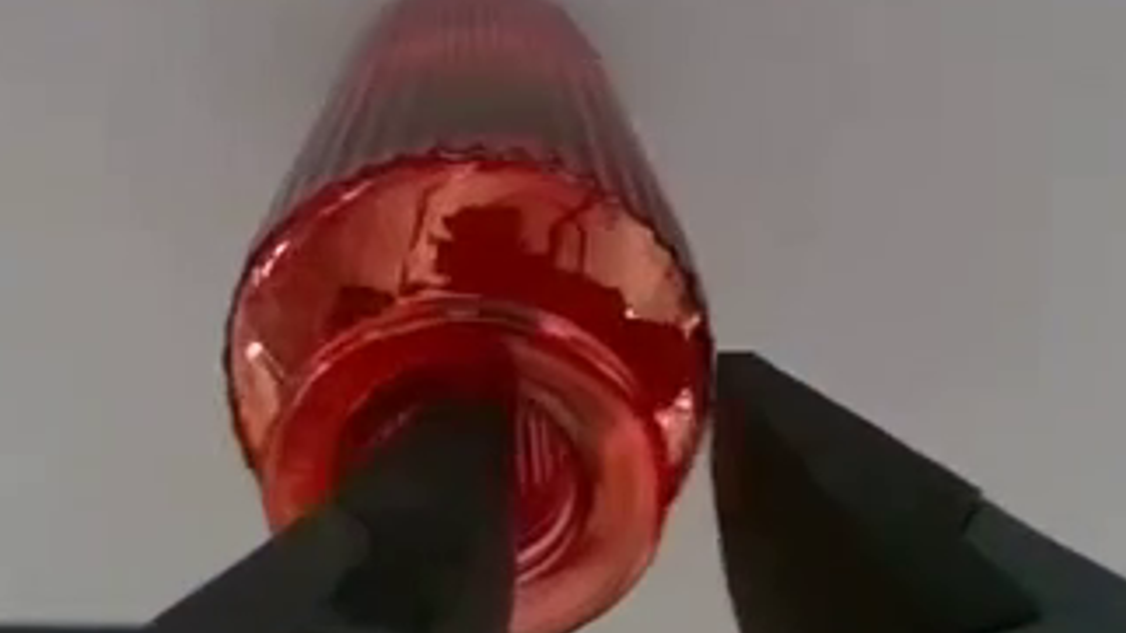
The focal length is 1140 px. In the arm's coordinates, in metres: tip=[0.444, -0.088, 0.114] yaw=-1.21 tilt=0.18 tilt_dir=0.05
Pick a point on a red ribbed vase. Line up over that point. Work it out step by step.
Red ribbed vase: pixel (466, 382)
Where the gripper would land: (607, 398)
Error right in the picture ~ -0.014 m
Error up in the picture ~ 0.006 m
Picture right, in the arm's axes = (cos(yaw), sin(yaw)) = (cos(-1.21), sin(-1.21)) = (0.353, -0.936)
Picture up, in the arm's axes = (-sin(yaw), cos(yaw)) = (0.936, 0.353)
Move = error right * picture right + error up * picture up = -0.014 * (0.353, -0.936) + 0.006 * (0.936, 0.353) = (0.001, 0.015) m
Target = tip + move = (0.444, -0.088) + (0.001, 0.015) = (0.445, -0.073) m
Length of the move = sqrt(0.001**2 + 0.015**2) = 0.015 m
Lined up before moving (within 0.02 m)? 0.015 < 0.02, so yes
